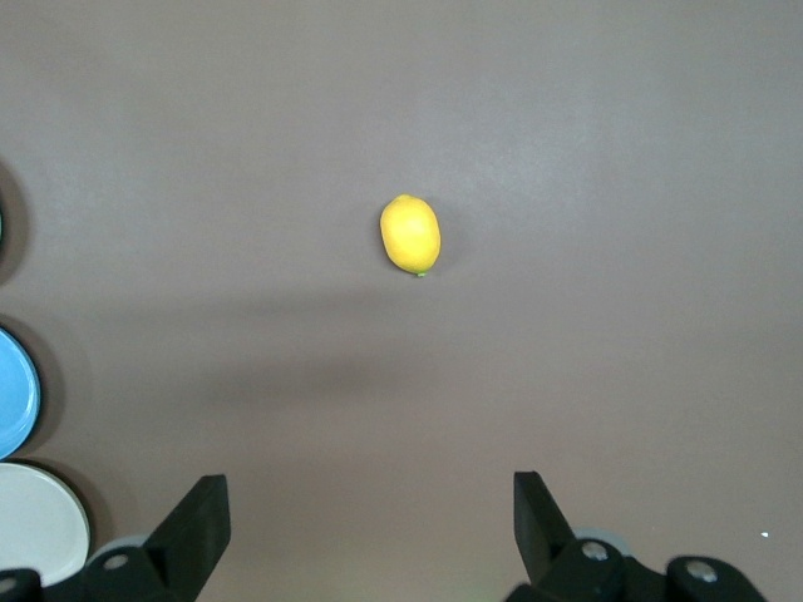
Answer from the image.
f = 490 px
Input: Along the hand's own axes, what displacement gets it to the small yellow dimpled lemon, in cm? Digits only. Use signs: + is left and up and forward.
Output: -1.8, 10.3, 36.2
